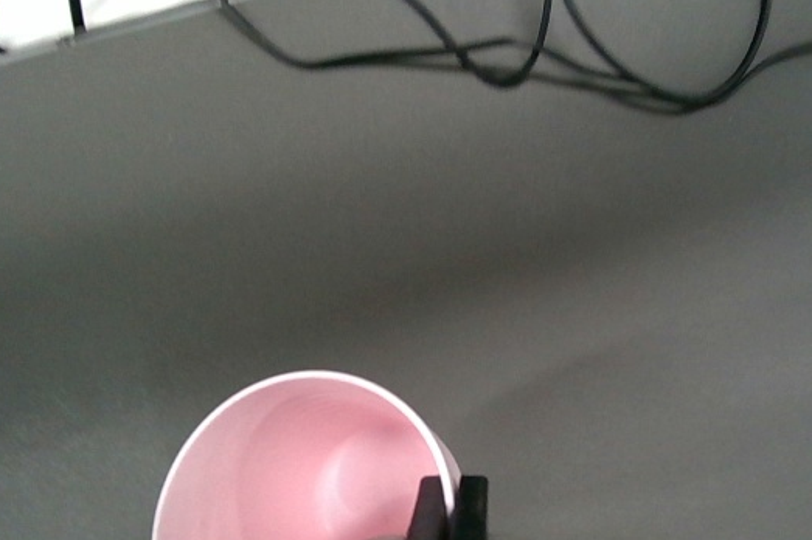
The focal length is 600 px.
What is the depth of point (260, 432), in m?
0.187
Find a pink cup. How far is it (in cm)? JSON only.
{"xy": [309, 463], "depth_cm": 20.9}
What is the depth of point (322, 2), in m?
0.323
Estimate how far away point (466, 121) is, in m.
0.321
